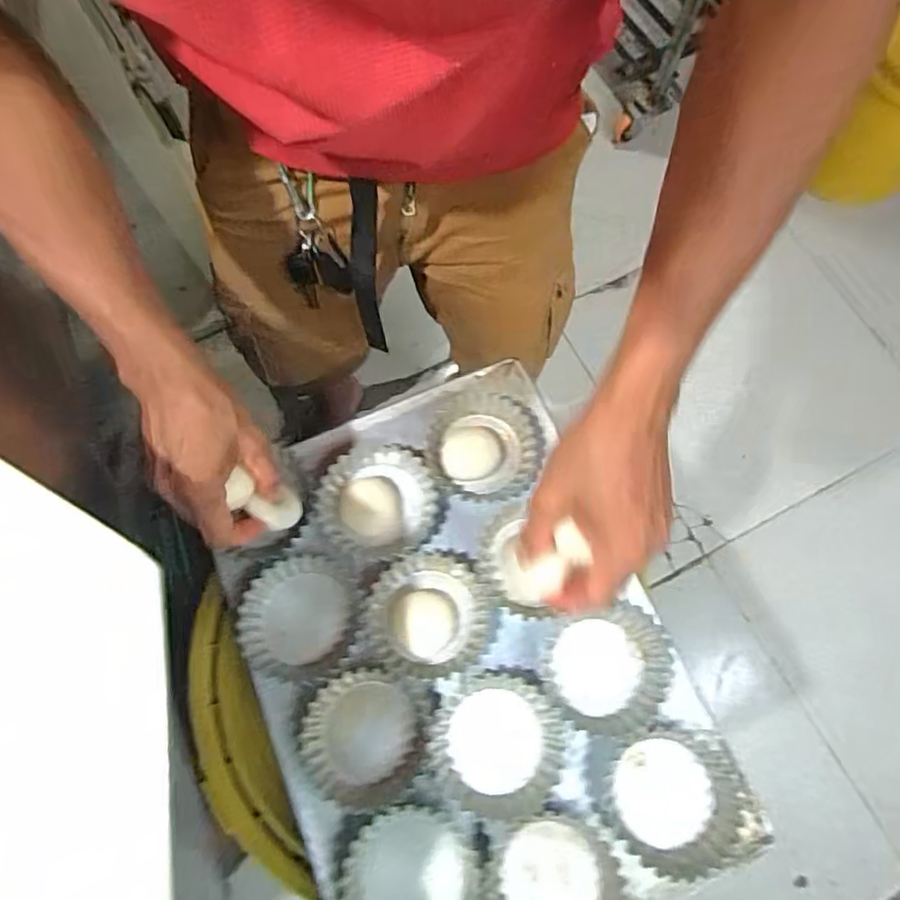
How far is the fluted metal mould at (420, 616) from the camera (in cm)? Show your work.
Opposite edges: (360, 617), (497, 616)
Physical size: about 11.5 cm
Size in the image = sqrt((497 - 360)^2 + (617 - 616)^2) = 137 px
Focal length: about 570 px
Distance from the camera = focal length * physical size / size in the image = 570 * 11.5 / 137 = 47.8 cm
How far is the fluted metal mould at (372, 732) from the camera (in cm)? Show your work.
Opposite edges: (364, 669), (364, 811)
Physical size: about 11.3 cm
Size in the image = 811 - 669 = 142 px
Distance from the camera = focal length * physical size / size in the image = 570 * 11.3 / 142 = 45.4 cm
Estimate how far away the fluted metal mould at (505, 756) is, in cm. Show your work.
Opposite edges: (497, 672), (497, 819)
Physical size: about 11.6 cm
Size in the image = 819 - 672 = 147 px
Distance from the camera = focal length * physical size / size in the image = 570 * 11.6 / 147 = 45.0 cm
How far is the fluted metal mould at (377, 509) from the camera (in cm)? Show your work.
Opposite edges: (312, 503), (441, 503)
Physical size: about 11.4 cm
Size in the image = 441 - 312 = 129 px
Distance from the camera = focal length * physical size / size in the image = 570 * 11.4 / 129 = 50.4 cm
